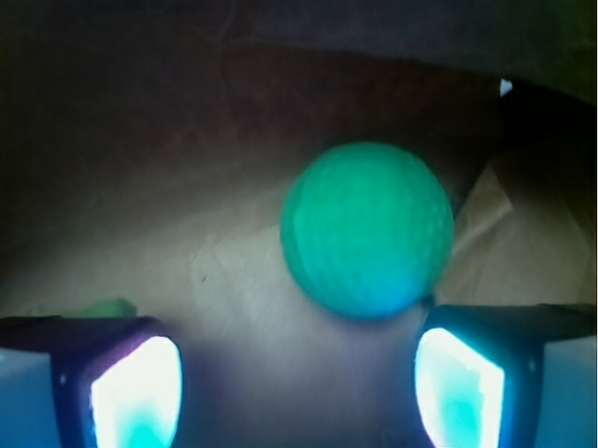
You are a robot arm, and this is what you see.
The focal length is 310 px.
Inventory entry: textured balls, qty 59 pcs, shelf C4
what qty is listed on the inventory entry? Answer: 59 pcs
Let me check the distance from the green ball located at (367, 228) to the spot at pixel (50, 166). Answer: 0.091 meters
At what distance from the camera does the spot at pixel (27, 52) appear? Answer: 0.065 meters
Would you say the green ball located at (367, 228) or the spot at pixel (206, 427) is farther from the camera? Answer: the spot at pixel (206, 427)
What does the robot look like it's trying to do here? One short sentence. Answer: It looks like it's lining up to pick up the green ball.
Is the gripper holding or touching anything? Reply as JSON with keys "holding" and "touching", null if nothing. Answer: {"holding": null, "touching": null}
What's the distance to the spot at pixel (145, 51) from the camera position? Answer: 0.077 meters
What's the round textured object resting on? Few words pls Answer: a brownish, paper-like surface
